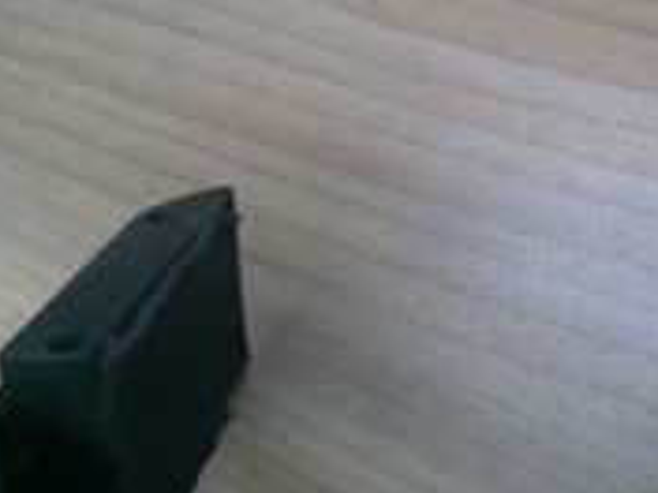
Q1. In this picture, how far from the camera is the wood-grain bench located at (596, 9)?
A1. 14.3cm.

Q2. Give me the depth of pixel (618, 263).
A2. 12.3cm.

